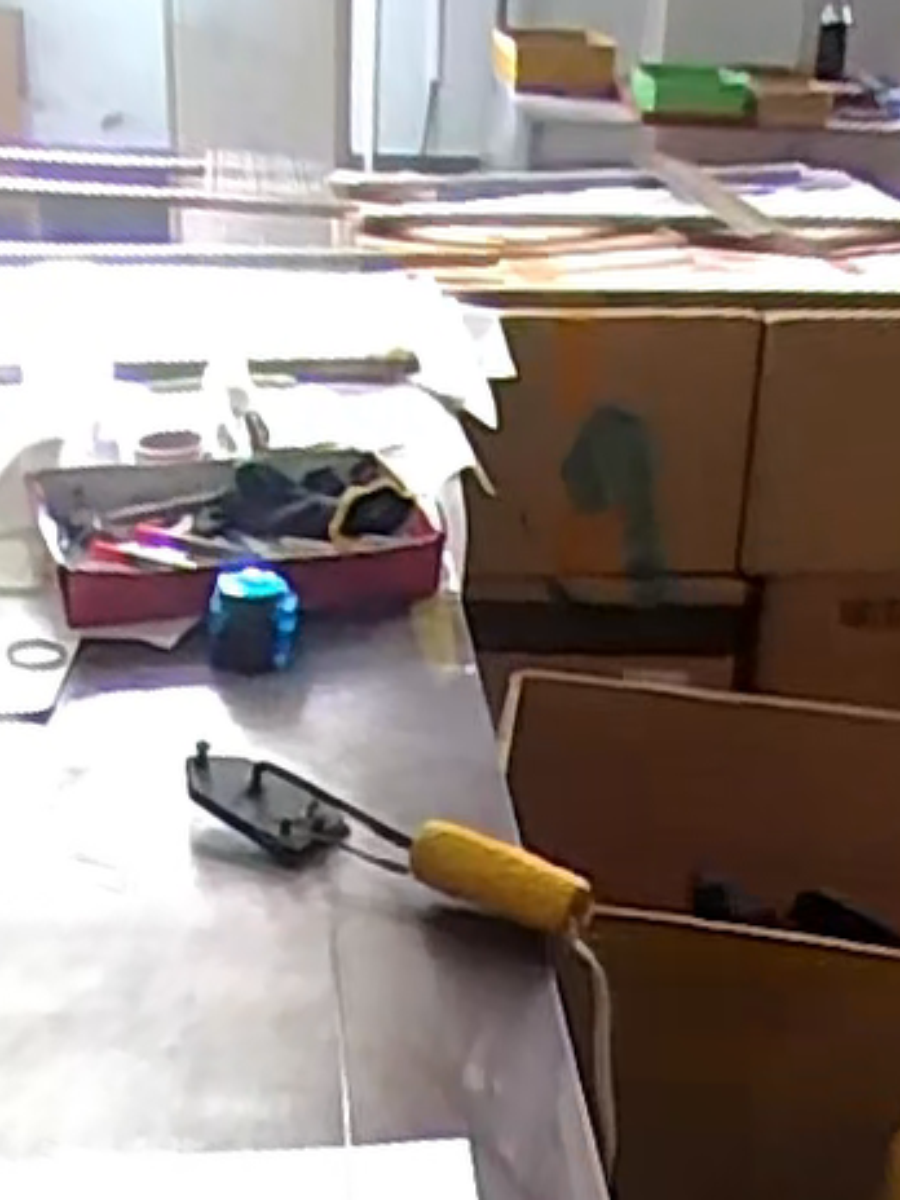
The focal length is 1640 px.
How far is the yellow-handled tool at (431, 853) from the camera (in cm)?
97.1
